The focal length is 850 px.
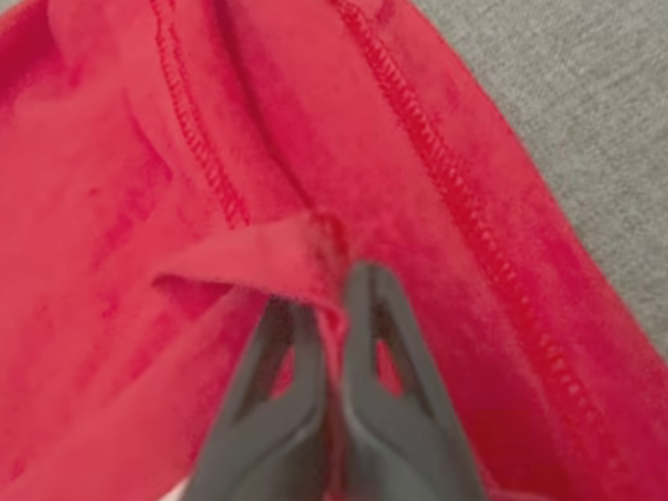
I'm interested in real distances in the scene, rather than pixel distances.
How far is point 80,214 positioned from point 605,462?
0.127 meters

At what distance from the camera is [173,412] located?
143mm

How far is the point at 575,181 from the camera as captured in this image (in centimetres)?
13.6

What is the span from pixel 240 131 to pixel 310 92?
0.016 metres

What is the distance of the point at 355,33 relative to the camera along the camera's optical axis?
16.7cm

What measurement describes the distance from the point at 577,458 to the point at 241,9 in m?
0.121

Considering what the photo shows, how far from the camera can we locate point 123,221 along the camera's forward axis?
0.180 metres

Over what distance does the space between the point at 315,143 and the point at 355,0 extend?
1.48 inches

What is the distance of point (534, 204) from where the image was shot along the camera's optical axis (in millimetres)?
136

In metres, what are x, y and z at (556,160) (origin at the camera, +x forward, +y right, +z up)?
(0.140, 0.037, 0.015)

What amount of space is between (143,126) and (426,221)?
0.245ft

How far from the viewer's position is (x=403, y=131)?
0.487ft

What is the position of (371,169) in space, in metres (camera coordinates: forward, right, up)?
(0.148, 0.007, 0.014)

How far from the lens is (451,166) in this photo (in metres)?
0.145

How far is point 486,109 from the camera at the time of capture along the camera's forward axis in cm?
15.0

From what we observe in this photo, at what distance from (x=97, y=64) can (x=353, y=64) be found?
0.266 feet

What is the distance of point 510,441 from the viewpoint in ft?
0.386

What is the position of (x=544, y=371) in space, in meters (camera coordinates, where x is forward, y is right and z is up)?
(0.121, 0.031, -0.017)
